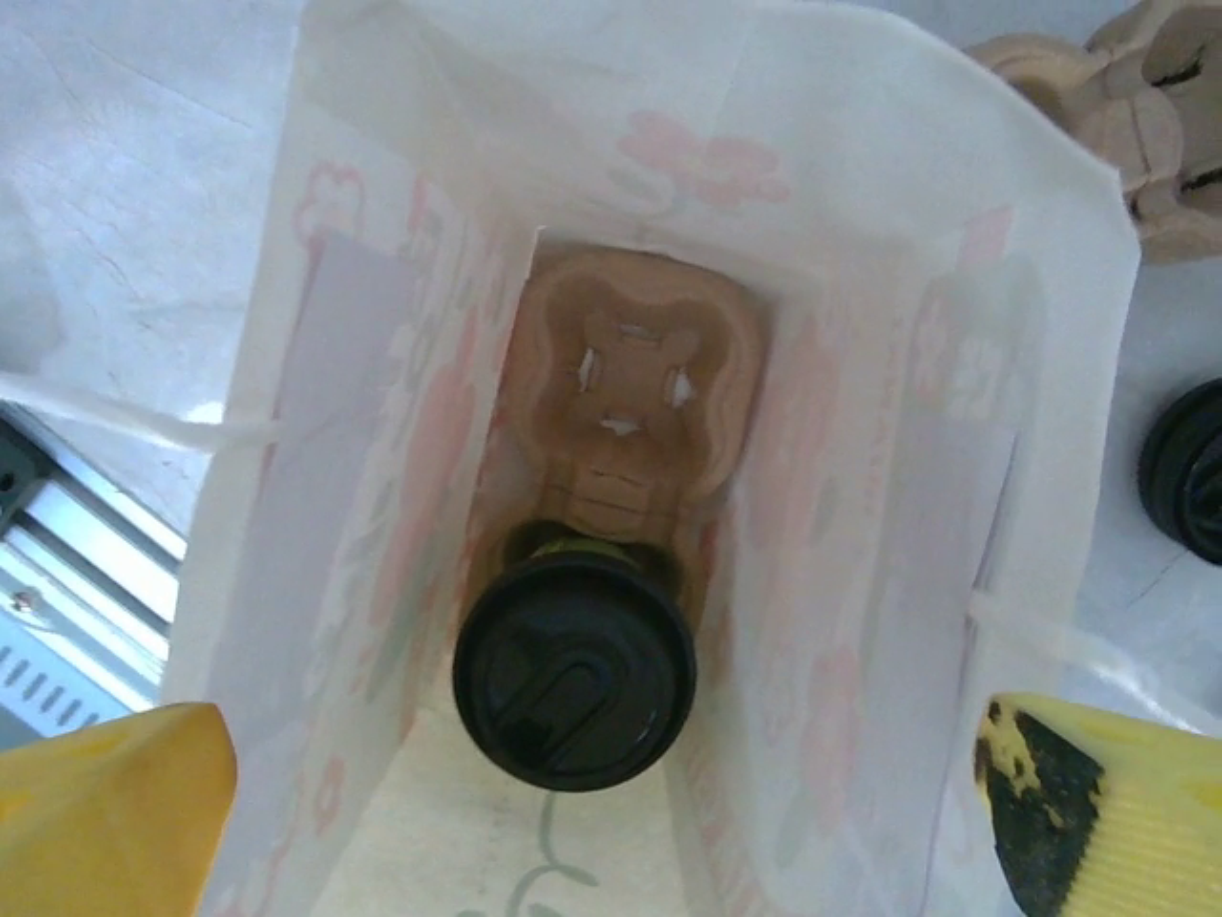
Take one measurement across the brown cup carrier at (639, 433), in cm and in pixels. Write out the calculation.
Actual size ≈ 10.4 cm
Edges: (506, 413), (740, 449)
Apparent size = √((740 − 506)² + (449 − 413)²) = 237 px
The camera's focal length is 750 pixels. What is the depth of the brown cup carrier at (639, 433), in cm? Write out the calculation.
Distance = focal length × actual size ÷ apparent size = 750 × 10.4 ÷ 237 = 32.9 cm
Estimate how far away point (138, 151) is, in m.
0.358
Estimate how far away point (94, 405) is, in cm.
37.0
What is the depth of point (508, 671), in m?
0.260
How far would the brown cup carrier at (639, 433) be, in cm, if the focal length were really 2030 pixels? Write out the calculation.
Distance = focal length × actual size ÷ apparent size = 2030 × 10.4 ÷ 237 = 89.1 cm
